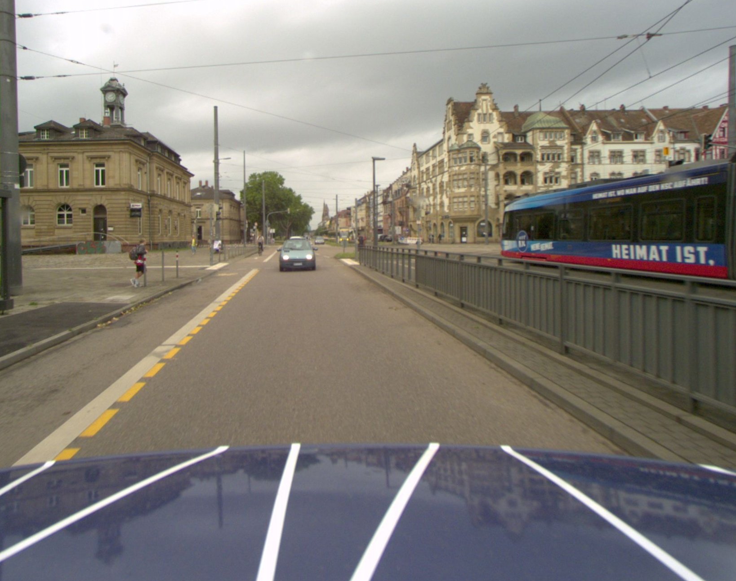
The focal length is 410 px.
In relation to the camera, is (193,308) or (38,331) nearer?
(38,331)

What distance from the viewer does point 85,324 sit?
746 cm

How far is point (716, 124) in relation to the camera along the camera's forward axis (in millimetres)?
71752

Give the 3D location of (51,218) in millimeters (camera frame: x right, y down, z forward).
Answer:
(-28699, -6320, 32079)

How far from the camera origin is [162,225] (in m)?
41.0

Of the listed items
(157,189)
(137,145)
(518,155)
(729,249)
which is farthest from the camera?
(518,155)

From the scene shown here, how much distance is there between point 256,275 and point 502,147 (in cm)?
5832

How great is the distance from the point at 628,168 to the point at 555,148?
518 inches

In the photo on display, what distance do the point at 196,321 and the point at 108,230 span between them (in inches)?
1282

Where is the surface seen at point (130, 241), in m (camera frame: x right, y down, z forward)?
(-21.56, -4.33, 33.60)

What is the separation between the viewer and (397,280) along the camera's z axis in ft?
41.0

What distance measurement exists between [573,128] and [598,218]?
6509cm

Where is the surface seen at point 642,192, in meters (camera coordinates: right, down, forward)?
(8.32, -3.15, 14.21)

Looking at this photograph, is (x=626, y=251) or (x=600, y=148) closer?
(x=626, y=251)

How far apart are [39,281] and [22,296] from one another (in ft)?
19.0

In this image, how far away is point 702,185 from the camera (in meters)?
12.4

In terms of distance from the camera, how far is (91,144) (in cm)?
3177

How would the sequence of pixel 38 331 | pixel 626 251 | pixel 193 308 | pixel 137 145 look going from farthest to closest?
pixel 137 145
pixel 626 251
pixel 193 308
pixel 38 331

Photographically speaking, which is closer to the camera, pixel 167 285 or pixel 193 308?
pixel 193 308

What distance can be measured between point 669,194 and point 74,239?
40115 millimetres

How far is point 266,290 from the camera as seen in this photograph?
494 inches

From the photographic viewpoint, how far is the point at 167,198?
41.4 metres

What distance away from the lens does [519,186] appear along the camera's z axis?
219ft
